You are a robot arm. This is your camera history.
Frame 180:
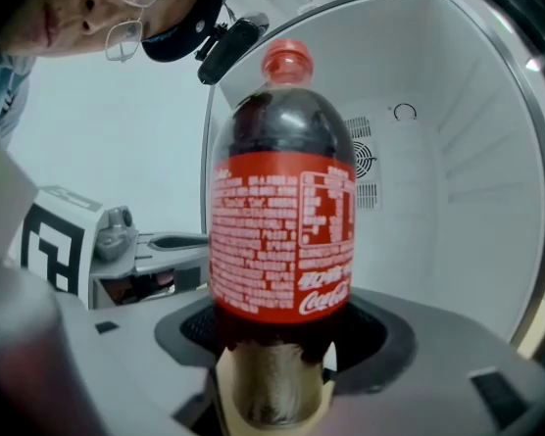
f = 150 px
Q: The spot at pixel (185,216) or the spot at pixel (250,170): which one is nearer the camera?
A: the spot at pixel (250,170)
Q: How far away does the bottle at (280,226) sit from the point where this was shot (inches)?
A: about 2.1 inches
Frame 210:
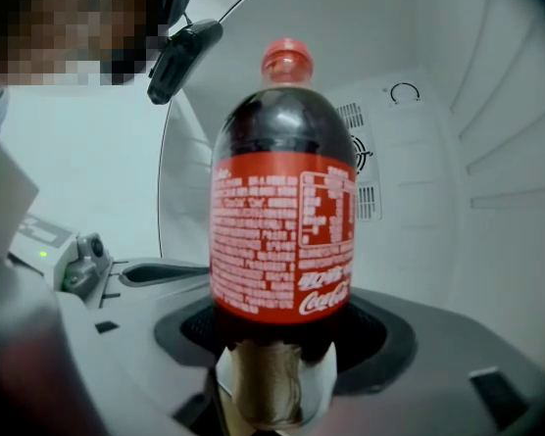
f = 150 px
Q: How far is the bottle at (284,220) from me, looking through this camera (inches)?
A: about 1.9 inches
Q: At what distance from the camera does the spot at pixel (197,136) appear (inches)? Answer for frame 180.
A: about 22.0 inches
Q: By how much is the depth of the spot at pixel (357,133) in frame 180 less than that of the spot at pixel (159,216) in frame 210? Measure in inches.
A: 6.7 inches
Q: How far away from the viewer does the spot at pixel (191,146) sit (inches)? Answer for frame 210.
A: about 21.5 inches
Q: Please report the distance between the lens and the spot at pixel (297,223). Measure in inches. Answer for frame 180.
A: about 2.1 inches
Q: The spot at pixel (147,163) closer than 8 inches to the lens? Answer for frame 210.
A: no
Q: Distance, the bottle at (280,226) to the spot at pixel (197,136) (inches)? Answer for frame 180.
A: about 27.8 inches
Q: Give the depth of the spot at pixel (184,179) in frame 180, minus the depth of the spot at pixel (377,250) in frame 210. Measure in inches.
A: 10.6 inches
